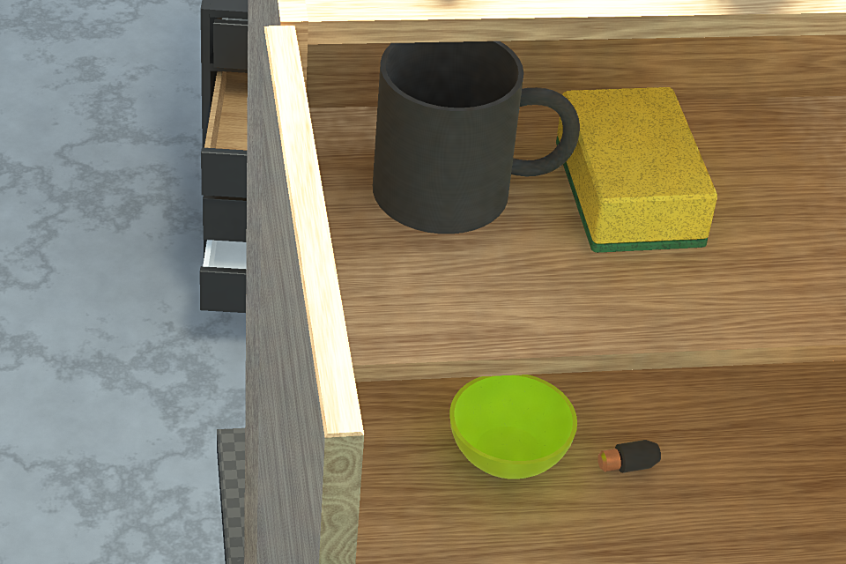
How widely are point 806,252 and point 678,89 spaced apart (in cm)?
15.9

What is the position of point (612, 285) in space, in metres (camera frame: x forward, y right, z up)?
(1.071, 0.109, -0.002)

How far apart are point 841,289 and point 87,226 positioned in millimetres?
2229

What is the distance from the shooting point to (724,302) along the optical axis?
3.499 ft

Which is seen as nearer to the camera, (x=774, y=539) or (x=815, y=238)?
(x=815, y=238)

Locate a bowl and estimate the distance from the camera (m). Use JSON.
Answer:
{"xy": [512, 425], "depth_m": 1.285}

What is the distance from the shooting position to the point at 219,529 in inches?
105.65

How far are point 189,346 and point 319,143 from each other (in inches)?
72.50

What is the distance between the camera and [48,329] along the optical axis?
296.6 cm

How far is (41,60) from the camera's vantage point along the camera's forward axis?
350.1cm

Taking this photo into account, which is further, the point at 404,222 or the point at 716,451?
the point at 716,451

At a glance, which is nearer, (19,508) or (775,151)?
(775,151)

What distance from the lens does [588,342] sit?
40.72 inches

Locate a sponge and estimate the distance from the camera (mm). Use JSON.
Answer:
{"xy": [638, 172], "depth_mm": 1086}

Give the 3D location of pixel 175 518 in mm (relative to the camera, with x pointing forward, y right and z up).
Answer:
(2693, -355, -340)

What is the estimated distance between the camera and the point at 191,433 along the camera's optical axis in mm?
2820

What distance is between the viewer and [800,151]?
1179 millimetres

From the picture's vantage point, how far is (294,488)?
0.81m

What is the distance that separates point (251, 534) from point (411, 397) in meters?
0.15
